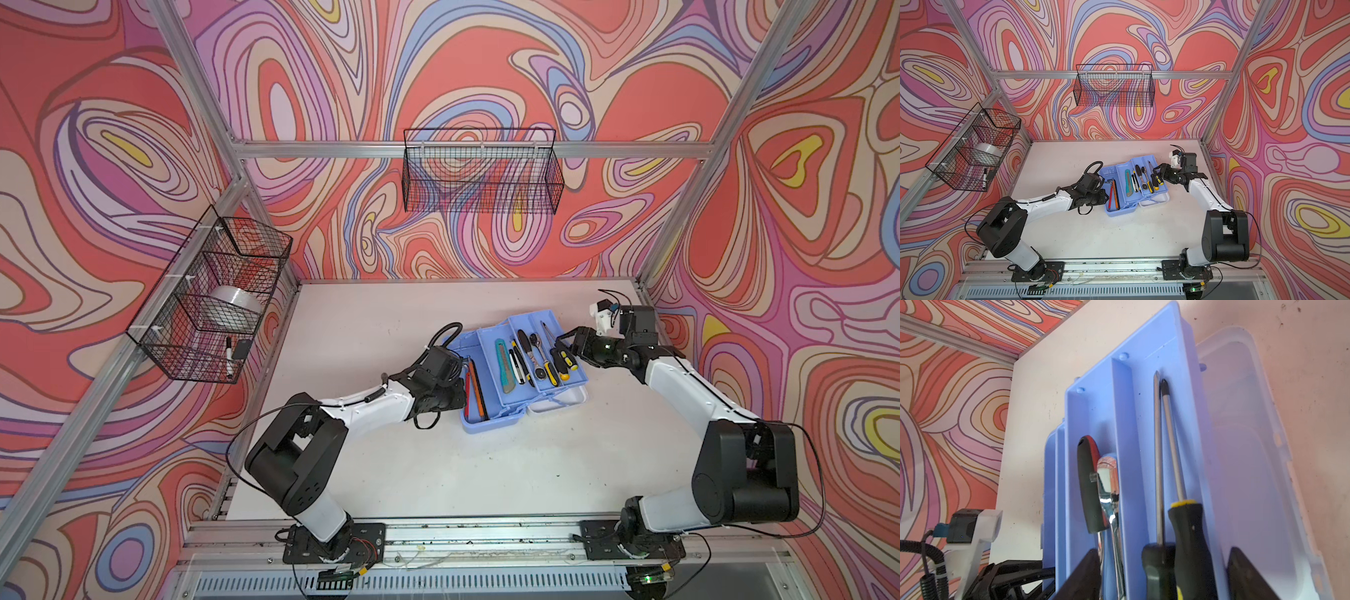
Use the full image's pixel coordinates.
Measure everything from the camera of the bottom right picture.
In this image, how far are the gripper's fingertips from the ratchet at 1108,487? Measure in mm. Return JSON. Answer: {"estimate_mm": 65}
